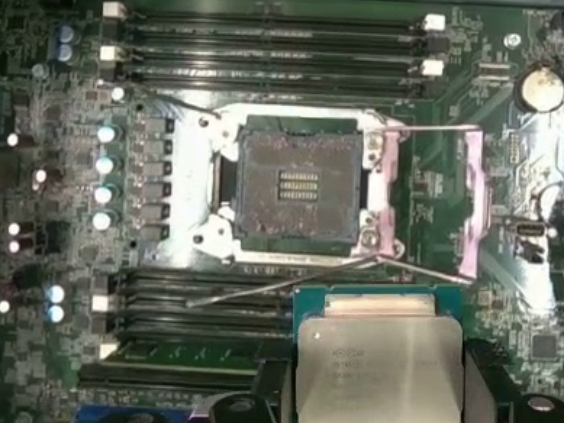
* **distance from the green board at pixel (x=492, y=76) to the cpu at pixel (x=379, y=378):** 6.9 inches.
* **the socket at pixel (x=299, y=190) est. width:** 3.6 inches.
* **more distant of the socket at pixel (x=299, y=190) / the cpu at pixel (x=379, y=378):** The socket.
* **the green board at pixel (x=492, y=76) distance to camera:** 11.0 inches.
